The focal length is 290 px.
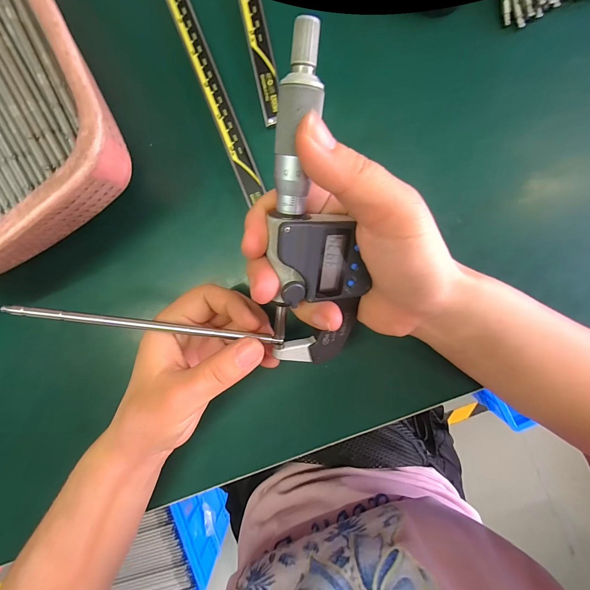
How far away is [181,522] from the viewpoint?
684 millimetres

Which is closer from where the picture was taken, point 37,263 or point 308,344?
point 308,344

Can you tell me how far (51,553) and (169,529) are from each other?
664 mm

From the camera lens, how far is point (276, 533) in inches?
10.43

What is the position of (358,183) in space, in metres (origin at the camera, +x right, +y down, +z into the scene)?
(0.025, -0.043, 0.110)

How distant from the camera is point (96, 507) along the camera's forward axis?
17.8cm

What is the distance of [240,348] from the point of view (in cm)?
15.6

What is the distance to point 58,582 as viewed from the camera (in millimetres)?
179

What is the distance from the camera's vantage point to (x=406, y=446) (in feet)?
1.005

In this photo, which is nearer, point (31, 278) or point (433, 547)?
point (433, 547)

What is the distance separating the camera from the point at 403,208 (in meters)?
0.114

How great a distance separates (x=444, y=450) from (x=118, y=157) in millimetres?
462

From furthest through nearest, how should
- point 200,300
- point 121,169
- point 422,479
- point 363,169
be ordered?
point 422,479
point 121,169
point 200,300
point 363,169

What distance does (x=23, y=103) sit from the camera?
0.588ft

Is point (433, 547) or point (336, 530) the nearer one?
point (433, 547)

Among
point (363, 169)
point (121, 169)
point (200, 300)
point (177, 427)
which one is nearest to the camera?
point (363, 169)

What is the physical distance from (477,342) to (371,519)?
6.58 inches

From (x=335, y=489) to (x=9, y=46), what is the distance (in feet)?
1.379

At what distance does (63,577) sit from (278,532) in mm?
161

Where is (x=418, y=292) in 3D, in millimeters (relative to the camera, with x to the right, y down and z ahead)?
(57, -2, 131)

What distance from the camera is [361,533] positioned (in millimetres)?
211

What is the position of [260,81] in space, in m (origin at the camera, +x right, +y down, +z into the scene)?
(-0.025, -0.157, 0.209)

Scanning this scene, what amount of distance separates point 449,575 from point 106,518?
0.211 m
